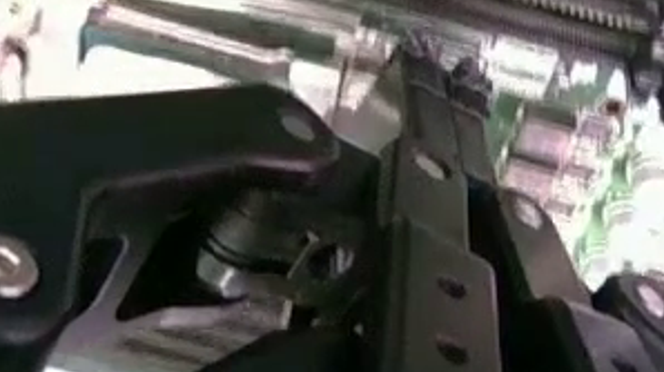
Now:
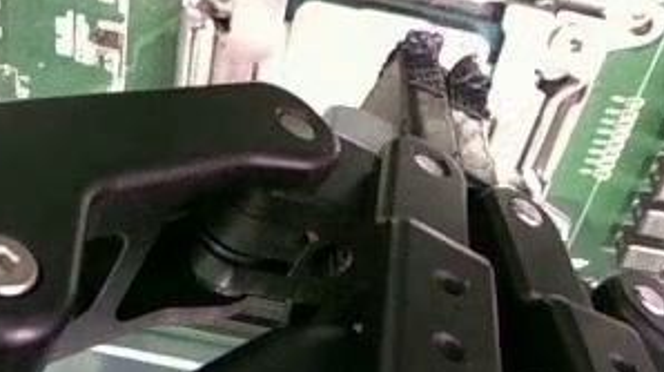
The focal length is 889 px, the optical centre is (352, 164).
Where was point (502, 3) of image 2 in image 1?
[288, 60]
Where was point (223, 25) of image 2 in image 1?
[25, 64]
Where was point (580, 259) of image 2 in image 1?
hidden
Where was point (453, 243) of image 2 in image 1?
on the gripper
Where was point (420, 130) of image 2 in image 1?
on the gripper
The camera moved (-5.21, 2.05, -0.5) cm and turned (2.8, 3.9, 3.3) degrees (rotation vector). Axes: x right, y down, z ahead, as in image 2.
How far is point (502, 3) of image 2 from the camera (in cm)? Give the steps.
Match in image 1: (288, 60)
Lens distortion: small
Without the rotation = (288, 60) rotated by (-2.8, -3.9, -3.3) degrees = (223, 109)
Shift in x = 223 − 502 = -279 px
Pixels from centre = 223 − 352 = -129 px
Depth = (focal length × move right − pixels from centre × move ahead) / shift = (889 × (-5.21) − (-129) × (-0.5)) / (-279) = (-4631.69 − 64.5) / (-279) = -4696.19 / (-279) = 16.8 cm
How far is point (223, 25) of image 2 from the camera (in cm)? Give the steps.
Match in image 1: (25, 64)
Lens distortion: small
Without the rotation = (25, 64) rotated by (-2.8, -3.9, -3.3) degrees = (-48, 127)
Shift in x = -48 − 223 = -271 px
Pixels from centre = -48 − 352 = -400 px
Depth = (focal length × move right − pixels from centre × move ahead) / shift = (889 × (-5.21) − (-400) × (-0.5)) / (-271) = (-4631.69 − 200) / (-271) = -4831.69 / (-271) = 17.8 cm
